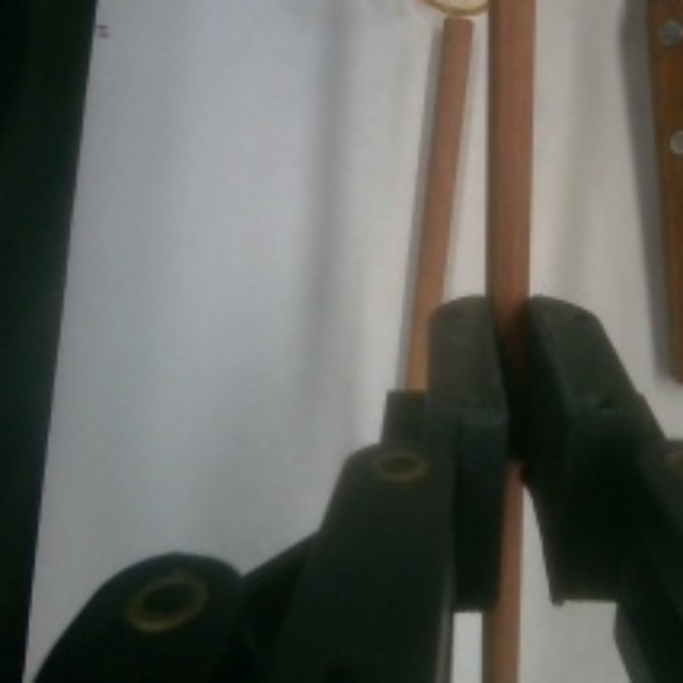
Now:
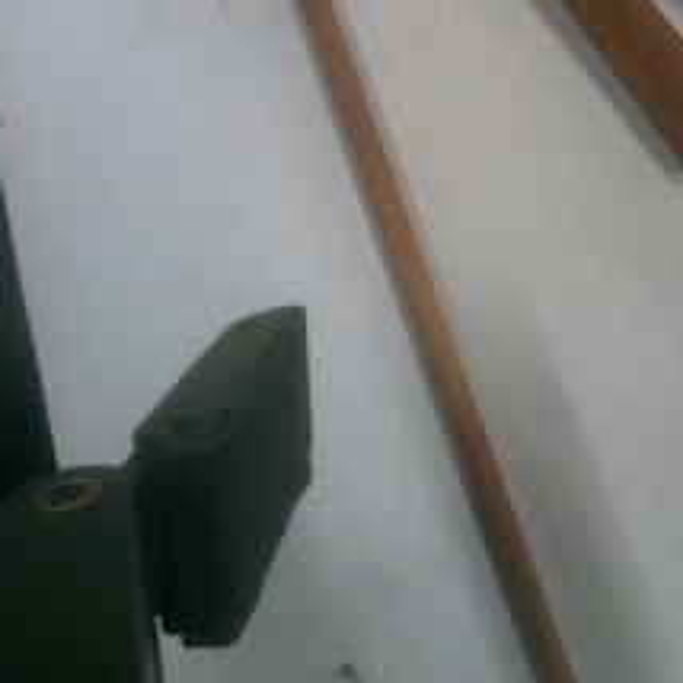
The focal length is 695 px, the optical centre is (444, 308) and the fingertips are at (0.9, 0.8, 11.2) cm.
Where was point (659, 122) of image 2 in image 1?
[673, 335]
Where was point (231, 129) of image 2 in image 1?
[323, 154]
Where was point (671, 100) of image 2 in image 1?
out of view
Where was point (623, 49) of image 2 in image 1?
[682, 266]
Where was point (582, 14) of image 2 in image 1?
[667, 211]
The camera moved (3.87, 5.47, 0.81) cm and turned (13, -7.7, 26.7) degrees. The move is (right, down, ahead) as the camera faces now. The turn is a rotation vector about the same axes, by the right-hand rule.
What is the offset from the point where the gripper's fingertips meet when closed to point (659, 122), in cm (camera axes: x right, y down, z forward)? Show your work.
Match in image 1: (673, 335)
Lens distortion: small
Without the rotation = (673, 335) rotated by (-13, 7.7, -26.7) degrees = (808, 359)
Disparity in y = 359 − 122 = 237 px
Pixels from centre = 359 − 308 = 51 px
Depth = (focal length × move down − pixels from centre × move ahead) ÷ disparity = (695 × 5.47 − 51 × 0.81) ÷ 237 = (3801.65 − 41.31) ÷ 237 = 3760.34 ÷ 237 = 15.9 cm
Right of the camera = (x − centre x) × depth ÷ focal length = (659 − 444) × 15.9 ÷ 695 = 4.9 cm
Down from the camera = (y − centre y) × depth ÷ focal length = (122 − 308) × 15.9 ÷ 695 = -4.3 cm
From the fingertips = (right, down, depth) − fingertips = (4.9, -4.3, 15.9) − (0.9, 0.8, 11.2) = (4.0, -5.1, 4.7) cm
Between the fingers? no
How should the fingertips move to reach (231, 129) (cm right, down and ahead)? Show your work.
Match in image 1: (323, 154)
Lens distortion: small
Without the rotation = (323, 154) rotated by (-13, 7.7, -26.7) degrees = (397, 357)
Disparity in y = 357 − 129 = 228 px
Pixels from centre = 357 − 308 = 49 px
Depth = (focal length × move down − pixels from centre × move ahead) ÷ disparity = (695 × 5.47 − 49 × 0.81) ÷ 228 = (3801.65 − 39.69) ÷ 228 = 3761.96 ÷ 228 = 16.5 cm
Right of the camera = (x − centre x) × depth ÷ focal length = (231 − 444) × 16.5 ÷ 695 = -5.1 cm
Down from the camera = (y − centre y) × depth ÷ focal length = (129 − 308) × 16.5 ÷ 695 = -4.2 cm
From the fingertips = (right, down, depth) − fingertips = (-5.1, -4.2, 16.5) − (0.9, 0.8, 11.2) = (-6.0, -5.0, 5.3) cm
Between the fingers? no
